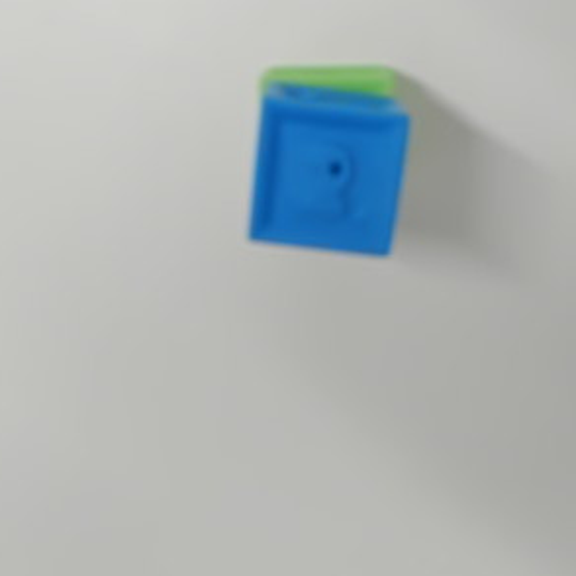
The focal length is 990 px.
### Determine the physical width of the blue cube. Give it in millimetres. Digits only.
52

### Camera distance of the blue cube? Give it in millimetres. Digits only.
357

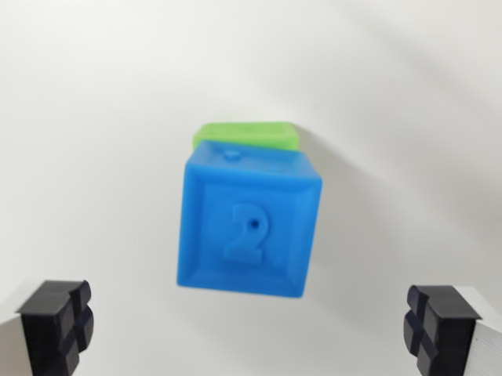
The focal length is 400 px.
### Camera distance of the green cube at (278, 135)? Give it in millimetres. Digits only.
203

